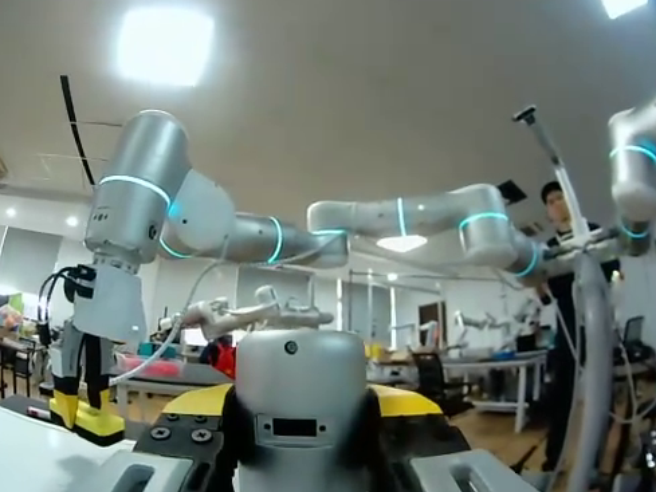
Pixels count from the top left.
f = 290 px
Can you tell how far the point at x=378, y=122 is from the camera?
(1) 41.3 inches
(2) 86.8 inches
(2) 86.8 inches
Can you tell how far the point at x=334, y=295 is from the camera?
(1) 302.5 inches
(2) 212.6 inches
(2) 212.6 inches
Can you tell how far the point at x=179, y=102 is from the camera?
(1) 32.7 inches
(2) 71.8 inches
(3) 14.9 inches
(2) 71.8 inches
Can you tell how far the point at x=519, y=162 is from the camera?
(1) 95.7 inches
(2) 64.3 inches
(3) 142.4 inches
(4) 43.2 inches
(1) 95.7 inches
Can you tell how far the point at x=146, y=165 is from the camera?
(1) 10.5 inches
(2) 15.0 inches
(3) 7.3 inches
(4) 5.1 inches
(1) 10.5 inches
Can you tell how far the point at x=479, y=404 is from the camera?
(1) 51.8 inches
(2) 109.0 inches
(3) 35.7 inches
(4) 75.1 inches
(2) 109.0 inches
